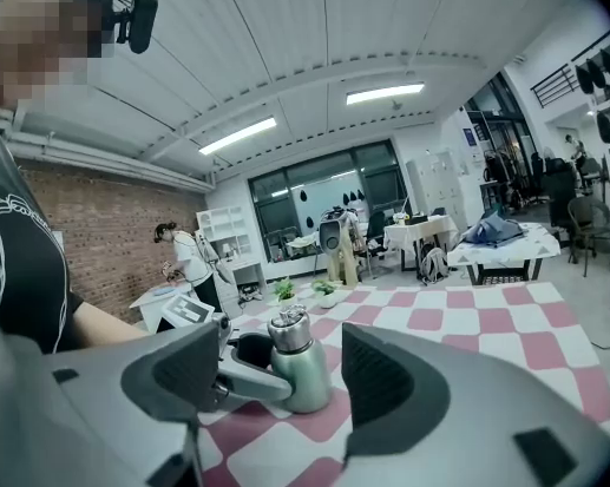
Input: Do you see a bottle anywhere? Answer yes or no.
Output: Yes.
Input: Say the depth of the spot at pixel (308,195). I need it in m. A rough figure will do. Just the number.
Output: 4.1
Input: How far off is the spot at pixel (425,256) from whoever took this picture (m)? A rough figure will do. Just the number.
Output: 2.2
